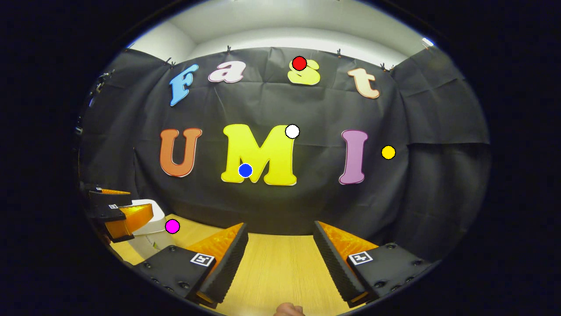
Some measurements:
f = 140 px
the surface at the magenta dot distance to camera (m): 0.571
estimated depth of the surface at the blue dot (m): 0.649
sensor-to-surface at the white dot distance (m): 0.644
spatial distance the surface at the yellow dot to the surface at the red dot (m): 0.825
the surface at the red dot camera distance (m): 0.687
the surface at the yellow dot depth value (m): 0.617
